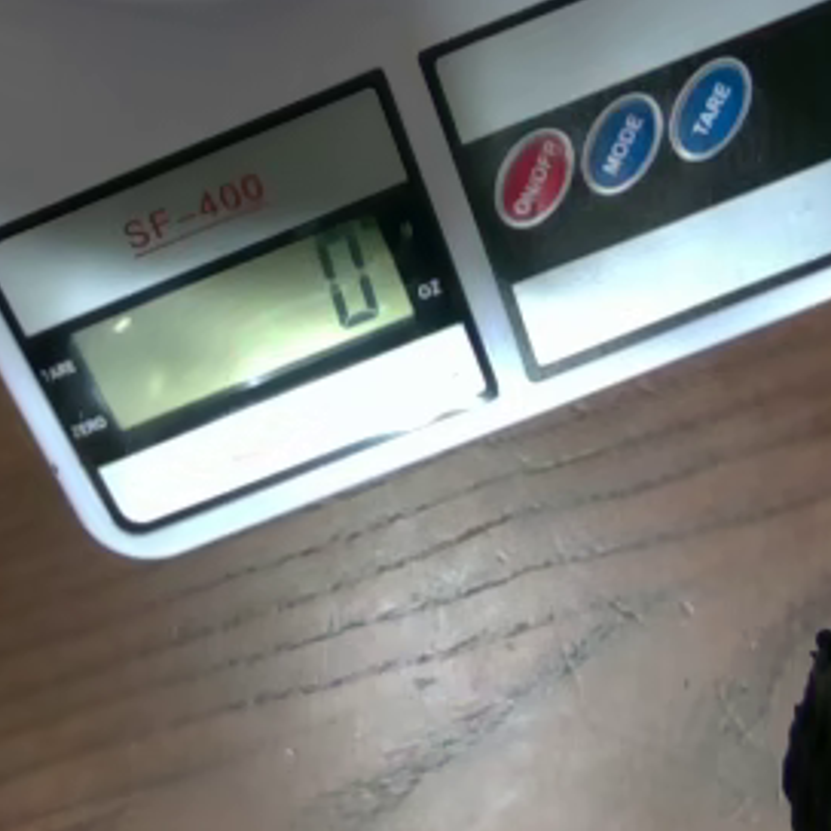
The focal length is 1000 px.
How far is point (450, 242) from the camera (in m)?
0.156
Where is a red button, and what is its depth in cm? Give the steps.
Location: (542, 166)
Edge pixels: (513, 223), (558, 133)
Span in pixels = √((558 − 513)² + (223 − 133)²) = 101 px
Real span ≈ 1.5 cm
Distance = focal length × real span ÷ span in pixels = 1000 × 1.5 ÷ 101 = 14.9 cm
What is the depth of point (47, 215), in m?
0.151
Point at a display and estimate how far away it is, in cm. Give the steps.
Location: (316, 294)
Edge pixels: (98, 386), (394, 262)
Span in pixels = √((394 − 98)² + (386 − 262)²) = 321 px
Real span ≈ 5.1 cm
Distance = focal length × real span ÷ span in pixels = 1000 × 5.1 ÷ 321 = 15.9 cm
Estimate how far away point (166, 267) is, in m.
0.154
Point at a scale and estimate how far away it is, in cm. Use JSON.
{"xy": [358, 187], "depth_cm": 15.2}
